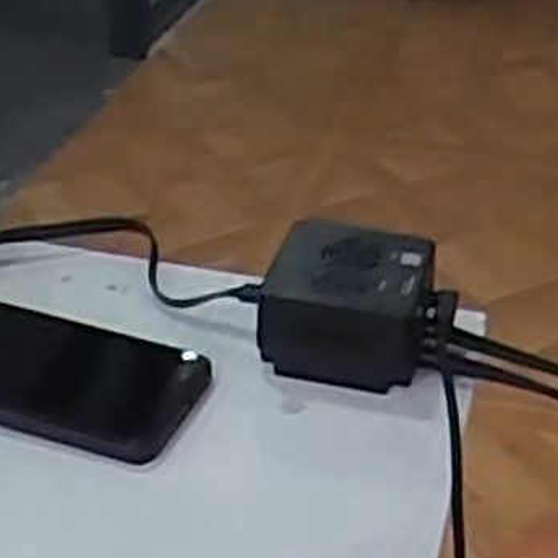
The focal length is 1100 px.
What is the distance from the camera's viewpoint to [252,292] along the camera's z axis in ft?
1.866

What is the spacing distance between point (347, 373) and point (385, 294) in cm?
4.5

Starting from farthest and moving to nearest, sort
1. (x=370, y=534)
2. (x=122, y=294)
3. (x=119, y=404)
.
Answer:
(x=122, y=294) > (x=119, y=404) > (x=370, y=534)

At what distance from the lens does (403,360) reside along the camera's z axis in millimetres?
542

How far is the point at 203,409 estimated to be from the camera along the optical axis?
1.732ft

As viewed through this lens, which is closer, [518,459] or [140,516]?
[140,516]

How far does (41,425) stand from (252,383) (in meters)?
0.103

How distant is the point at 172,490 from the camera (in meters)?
0.487

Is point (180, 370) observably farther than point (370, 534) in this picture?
Yes

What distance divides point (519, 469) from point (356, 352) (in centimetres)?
121.6

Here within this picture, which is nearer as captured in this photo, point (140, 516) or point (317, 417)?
point (140, 516)

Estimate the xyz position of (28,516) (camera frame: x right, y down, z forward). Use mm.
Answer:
(-107, 102, 480)

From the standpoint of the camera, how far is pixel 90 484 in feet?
1.614

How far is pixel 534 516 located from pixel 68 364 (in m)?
1.268

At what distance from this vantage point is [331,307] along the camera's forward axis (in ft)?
1.743

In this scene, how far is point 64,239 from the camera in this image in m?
0.645

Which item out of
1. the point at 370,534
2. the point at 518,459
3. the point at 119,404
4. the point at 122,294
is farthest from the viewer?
the point at 518,459

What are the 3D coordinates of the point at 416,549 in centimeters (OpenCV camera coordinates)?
(5.8, 11.4, 46.0)

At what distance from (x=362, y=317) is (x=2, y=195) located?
1849 millimetres

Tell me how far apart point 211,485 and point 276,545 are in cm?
4.4

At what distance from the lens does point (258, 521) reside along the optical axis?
47.6 cm

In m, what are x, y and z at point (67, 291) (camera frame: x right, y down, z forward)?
(-0.115, 0.007, 0.608)

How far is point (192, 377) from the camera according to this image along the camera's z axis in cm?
54.3
